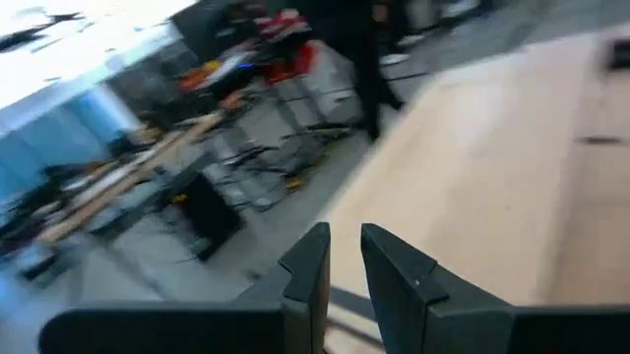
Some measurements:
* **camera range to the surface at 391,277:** 8 cm
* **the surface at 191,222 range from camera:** 216 cm
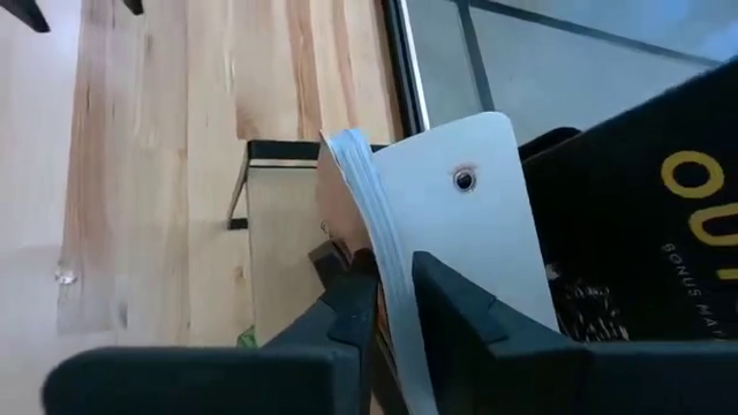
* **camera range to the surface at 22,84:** 32 cm
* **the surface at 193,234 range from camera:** 34 cm
